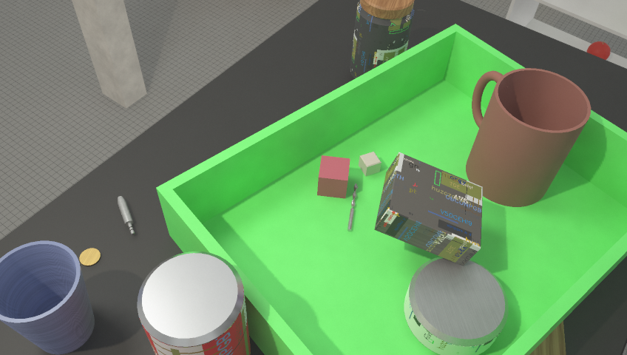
Query: Edge to edge, how wide is the box seen at (431, 209)?
Result: 9.1 cm
Query: Looking at this photo, is the drill bit or the box seen at (431, 209) farther from where the picture was taken?
Result: the drill bit
